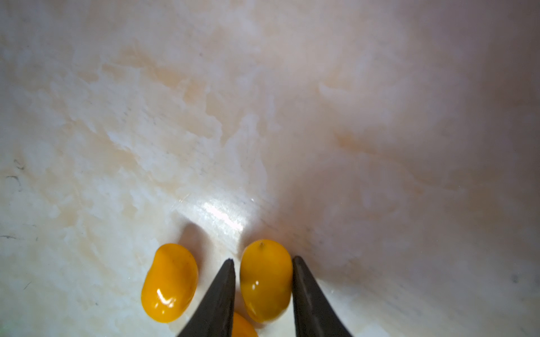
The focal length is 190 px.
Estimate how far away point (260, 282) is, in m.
0.08
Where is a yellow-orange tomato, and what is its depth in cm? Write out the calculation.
Location: (169, 287)
Edge pixels: (147, 274), (194, 293)
Apparent span = √((194 − 147)² + (293 − 274)²) = 51 px
Actual span ≈ 2.6 cm
Depth = focal length × actual span ÷ apparent span = 190 × 2.6 ÷ 51 = 9.7 cm
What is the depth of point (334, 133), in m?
0.09
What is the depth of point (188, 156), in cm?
10.2
